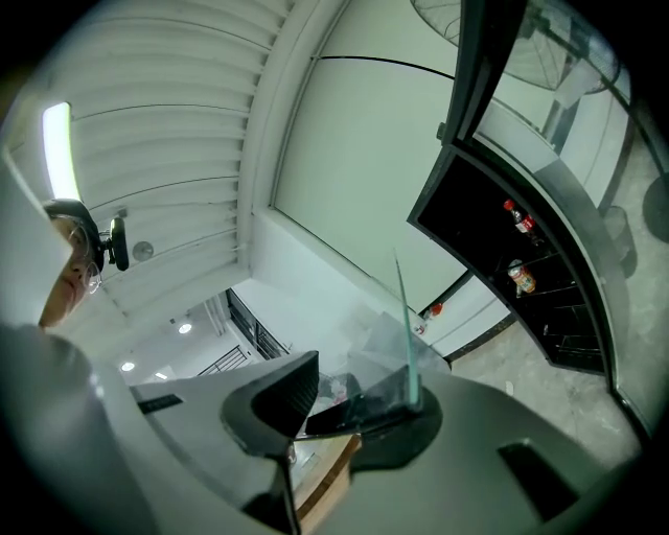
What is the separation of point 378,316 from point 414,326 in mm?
322

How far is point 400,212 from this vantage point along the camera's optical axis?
3.723 feet

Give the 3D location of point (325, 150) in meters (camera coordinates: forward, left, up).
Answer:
(1.275, 0.083, 1.123)

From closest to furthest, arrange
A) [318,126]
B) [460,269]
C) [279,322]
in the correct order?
[460,269], [318,126], [279,322]

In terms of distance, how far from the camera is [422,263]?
1169mm

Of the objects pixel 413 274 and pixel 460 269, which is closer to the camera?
pixel 460 269

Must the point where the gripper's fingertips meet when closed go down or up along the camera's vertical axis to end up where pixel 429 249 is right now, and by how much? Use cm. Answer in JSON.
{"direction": "up", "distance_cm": 21.6}

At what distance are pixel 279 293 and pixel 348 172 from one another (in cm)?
177.8

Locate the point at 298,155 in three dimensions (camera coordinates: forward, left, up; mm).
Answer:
(1451, 386, 1237)

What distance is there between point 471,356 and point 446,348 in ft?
0.711

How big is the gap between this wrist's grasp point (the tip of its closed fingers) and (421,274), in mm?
1313

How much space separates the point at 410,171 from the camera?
38.62 inches

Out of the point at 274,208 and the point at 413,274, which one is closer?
the point at 413,274

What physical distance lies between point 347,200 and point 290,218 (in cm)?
83.3

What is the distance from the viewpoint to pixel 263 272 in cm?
225.0

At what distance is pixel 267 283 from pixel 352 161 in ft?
6.582

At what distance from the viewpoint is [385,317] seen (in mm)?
1220

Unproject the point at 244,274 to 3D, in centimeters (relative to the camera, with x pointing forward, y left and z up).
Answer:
(240.0, 149.1, -6.4)

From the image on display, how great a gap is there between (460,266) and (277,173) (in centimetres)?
209.9

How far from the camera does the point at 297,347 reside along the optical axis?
2608 mm

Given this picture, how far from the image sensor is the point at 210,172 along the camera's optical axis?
127.4 cm

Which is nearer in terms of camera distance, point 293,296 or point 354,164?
point 354,164

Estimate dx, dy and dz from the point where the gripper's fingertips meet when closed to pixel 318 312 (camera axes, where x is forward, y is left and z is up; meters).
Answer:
(1.751, 0.188, -0.460)

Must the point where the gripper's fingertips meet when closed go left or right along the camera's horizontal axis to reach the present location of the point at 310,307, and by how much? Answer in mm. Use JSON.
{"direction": "left", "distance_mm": 282}

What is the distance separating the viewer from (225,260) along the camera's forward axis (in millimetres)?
2152

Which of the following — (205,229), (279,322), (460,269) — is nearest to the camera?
(460,269)

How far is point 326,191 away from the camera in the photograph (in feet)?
4.721
